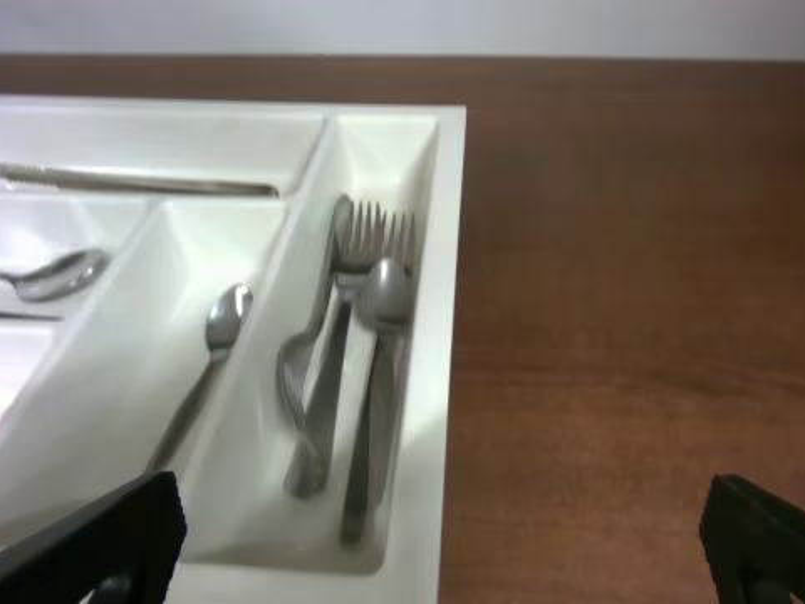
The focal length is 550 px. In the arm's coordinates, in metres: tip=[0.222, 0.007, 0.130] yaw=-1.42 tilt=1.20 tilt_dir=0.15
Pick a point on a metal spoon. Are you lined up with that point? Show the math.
Metal spoon: pixel (383, 302)
Where the gripper would land if lowered straight down: below the image
Error right in the image ≈ -0.031 m
Error up in the image ≈ 0.169 m
Image right, in the arm's axes = (cos(yaw), sin(yaw)) = (cos(-1.42), sin(-1.42)) = (0.150, -0.989)
Image up, in the arm's axes = (-sin(yaw), cos(yaw)) = (0.989, 0.150)
Move = error right * image right + error up * image up = -0.031 * (0.150, -0.989) + 0.169 * (0.989, 0.150) = (0.162, 0.056) m
Goal = tip + move = (0.222, 0.007) + (0.162, 0.056) = (0.384, 0.063) m
Length of the move = sqrt(0.162^2 + 0.056^2) = 0.171 m
Lined up (within 0.02 m)? 0.171 >= 0.02, so no
